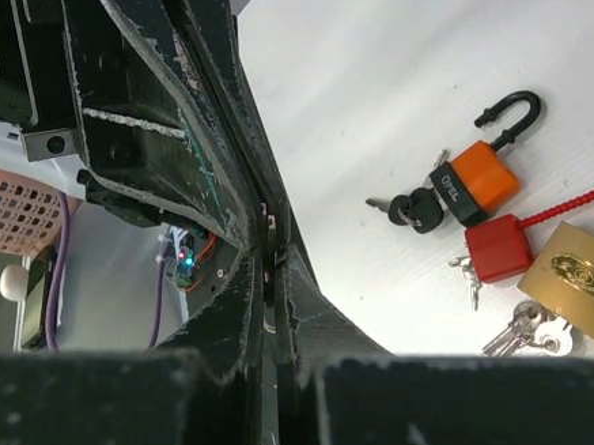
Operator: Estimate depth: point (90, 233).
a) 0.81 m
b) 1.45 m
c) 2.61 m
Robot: a
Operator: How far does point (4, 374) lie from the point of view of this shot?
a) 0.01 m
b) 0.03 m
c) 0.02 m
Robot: b
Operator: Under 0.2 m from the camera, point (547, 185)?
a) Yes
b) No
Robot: b
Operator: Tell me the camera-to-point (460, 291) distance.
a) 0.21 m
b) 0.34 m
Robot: b
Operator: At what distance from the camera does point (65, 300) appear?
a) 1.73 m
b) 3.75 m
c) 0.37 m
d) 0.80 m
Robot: d
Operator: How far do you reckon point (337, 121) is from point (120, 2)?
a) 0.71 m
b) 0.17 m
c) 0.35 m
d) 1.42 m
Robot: c
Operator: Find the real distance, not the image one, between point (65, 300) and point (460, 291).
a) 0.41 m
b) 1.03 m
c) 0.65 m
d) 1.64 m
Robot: c
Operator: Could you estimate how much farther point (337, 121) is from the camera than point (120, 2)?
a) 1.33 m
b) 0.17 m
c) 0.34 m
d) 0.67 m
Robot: c
